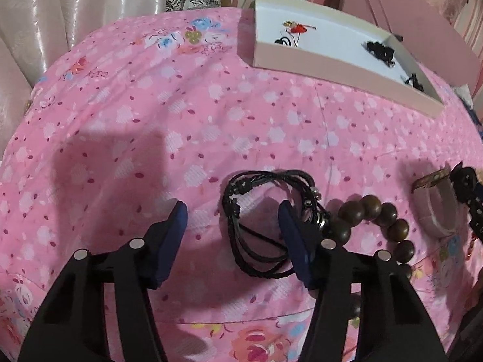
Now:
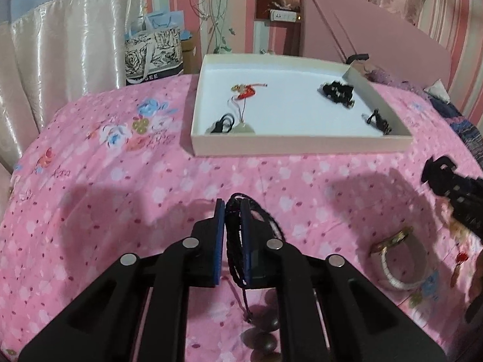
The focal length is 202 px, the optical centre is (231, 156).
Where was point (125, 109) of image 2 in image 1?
[173, 25]
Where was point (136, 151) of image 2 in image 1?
[189, 55]
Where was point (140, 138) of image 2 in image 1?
[192, 47]
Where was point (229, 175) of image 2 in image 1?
[288, 87]
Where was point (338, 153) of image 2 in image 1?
[382, 96]
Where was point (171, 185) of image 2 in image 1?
[229, 85]
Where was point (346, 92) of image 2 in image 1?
[388, 53]
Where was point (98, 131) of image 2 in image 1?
[143, 39]
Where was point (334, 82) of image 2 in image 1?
[377, 42]
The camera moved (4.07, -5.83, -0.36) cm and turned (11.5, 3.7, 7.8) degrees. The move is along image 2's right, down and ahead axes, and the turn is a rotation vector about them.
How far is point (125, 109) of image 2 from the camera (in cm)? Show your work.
Same point in image 1: (173, 25)
Lens distortion: too large to triangulate
Estimated depth ≈ 28.5 cm
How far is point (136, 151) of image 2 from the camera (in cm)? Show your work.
Same point in image 1: (189, 55)
Lens distortion: too large to triangulate
Estimated depth ≈ 22.6 cm
